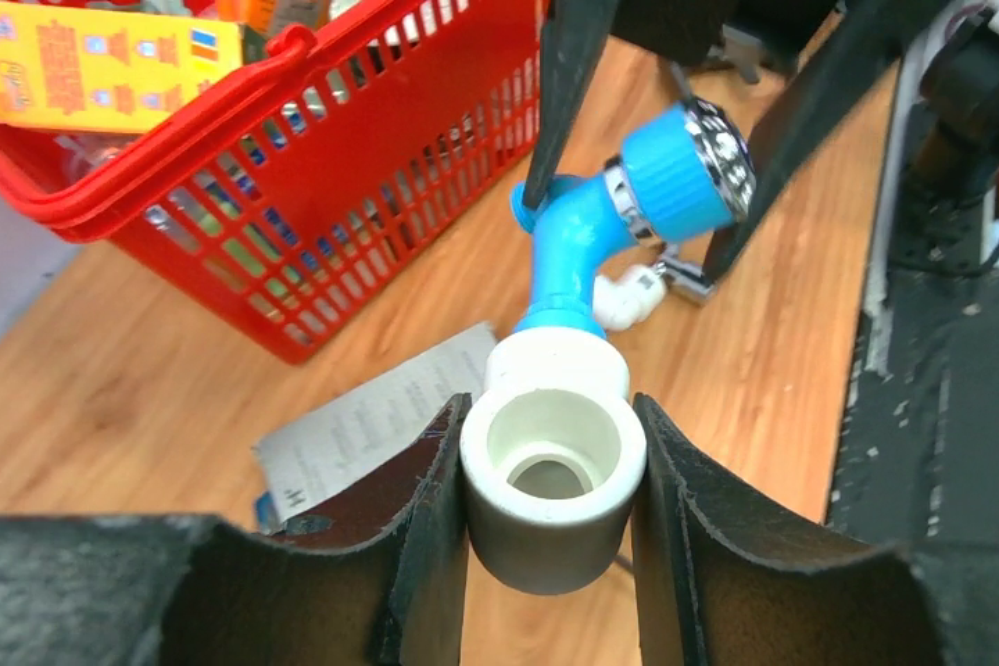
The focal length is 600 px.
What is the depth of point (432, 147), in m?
0.459
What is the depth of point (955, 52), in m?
0.425
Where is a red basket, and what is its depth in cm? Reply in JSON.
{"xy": [279, 197], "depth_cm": 37.0}
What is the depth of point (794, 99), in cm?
18.4
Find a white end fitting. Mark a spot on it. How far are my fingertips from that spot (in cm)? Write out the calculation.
Where the fingertips would meet: at (556, 409), depth ≈ 14.9 cm
White end fitting: at (552, 433), depth ≈ 12.5 cm
Forward = object depth − fingertip depth = 12.5 − 14.9 = -2.4 cm
Right of the fingertips ≈ 0.0 cm
Down from the fingertips ≈ 0.2 cm
Total distance = √(forward² + right² + down²) = √((-2.4)² + 0.0² + 0.2²) = 2.4 cm
